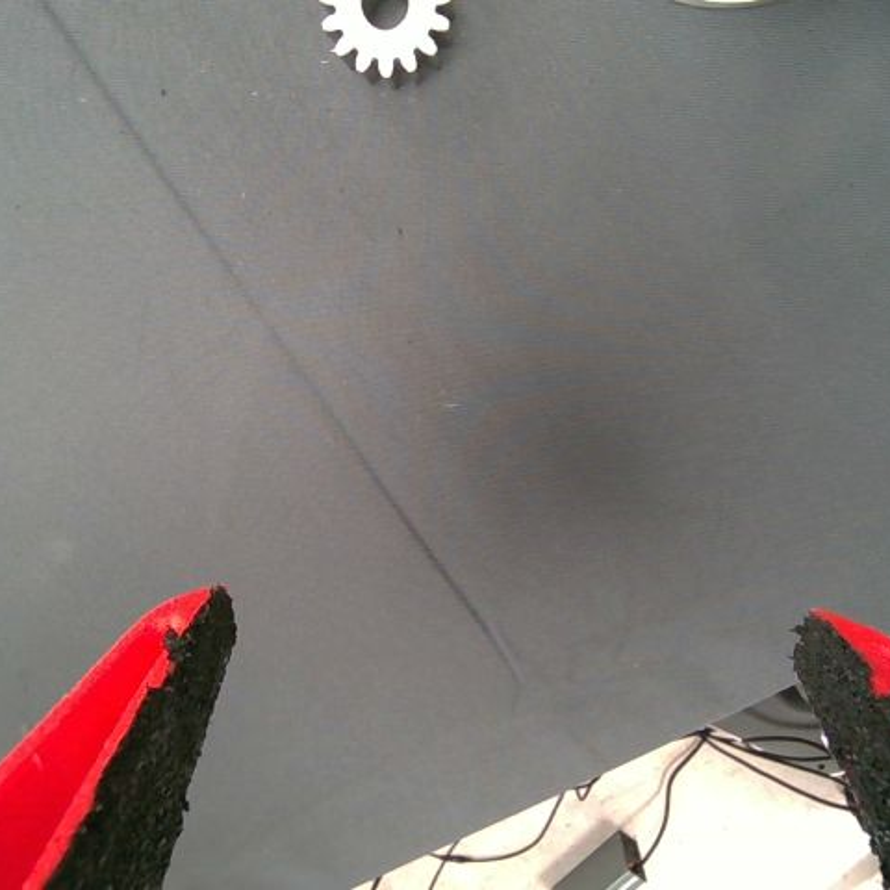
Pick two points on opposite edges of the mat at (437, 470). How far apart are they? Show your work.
Physical span ≈ 33.9 cm
Edges: (437, 62), (437, 842)
Apparent span = 842 − 62 = 780 px
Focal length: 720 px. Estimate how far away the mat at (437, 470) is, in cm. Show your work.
Distance from the camera = focal length × physical span / apparent span = 720 × 33.9 / 780 = 31.3 cm
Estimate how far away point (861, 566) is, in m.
0.299
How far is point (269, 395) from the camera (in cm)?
28.4
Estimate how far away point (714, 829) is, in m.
1.410
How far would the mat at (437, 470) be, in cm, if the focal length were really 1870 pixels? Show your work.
Distance from the camera = focal length × physical span / apparent span = 1870 × 33.9 / 780 = 81.3 cm
